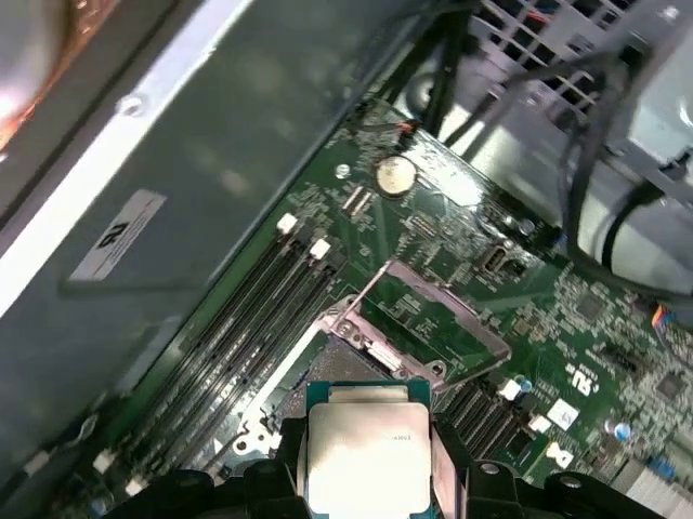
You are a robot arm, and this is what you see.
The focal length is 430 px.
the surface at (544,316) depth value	0.224 m
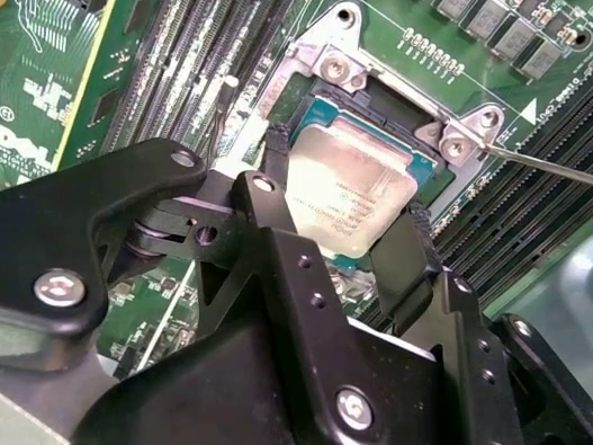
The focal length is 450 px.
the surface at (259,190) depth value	0.104 m
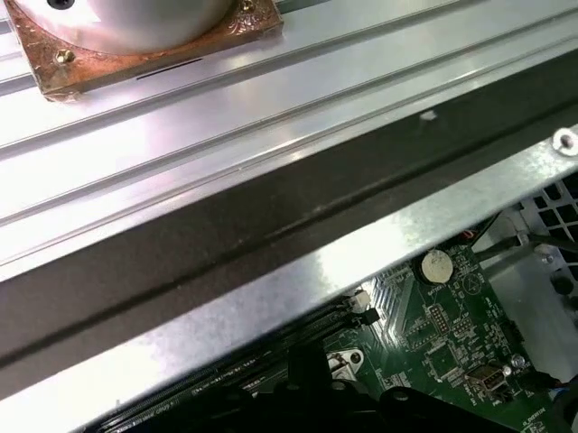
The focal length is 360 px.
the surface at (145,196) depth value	0.211 m
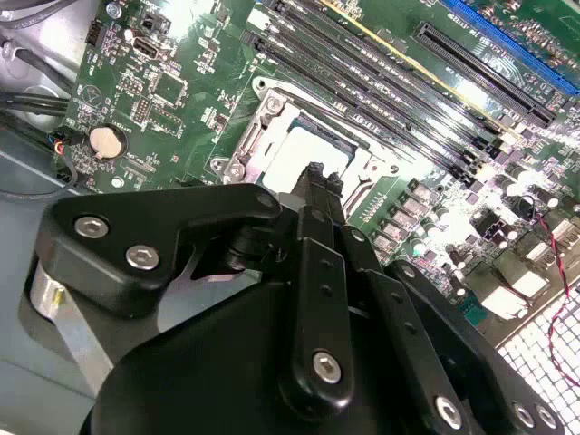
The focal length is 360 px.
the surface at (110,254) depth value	0.068 m
